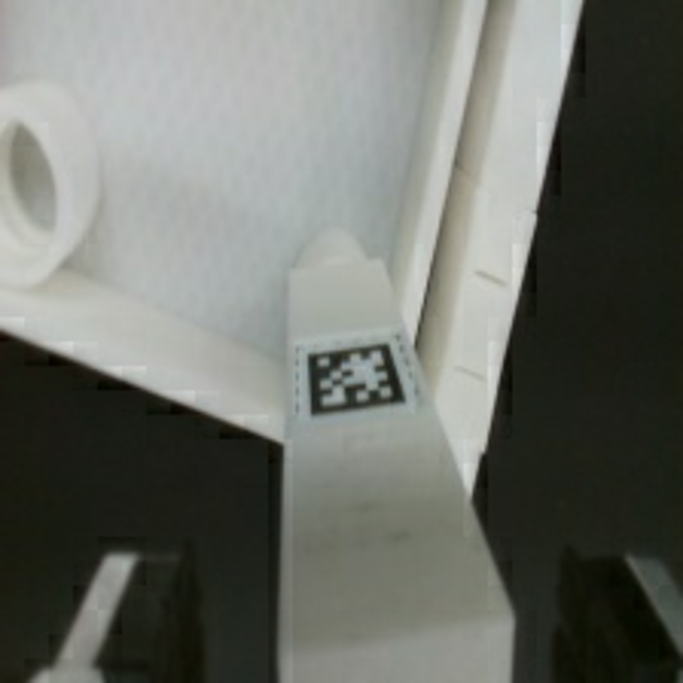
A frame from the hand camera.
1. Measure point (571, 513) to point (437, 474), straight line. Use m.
approx. 0.158 m
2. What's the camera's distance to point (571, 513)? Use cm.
approx. 21.9 cm
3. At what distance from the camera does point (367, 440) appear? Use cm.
approx. 9.7 cm
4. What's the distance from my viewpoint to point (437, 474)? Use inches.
approx. 3.5 in
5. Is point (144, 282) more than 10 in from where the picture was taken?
no
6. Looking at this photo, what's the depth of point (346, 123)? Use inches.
approx. 7.0 in
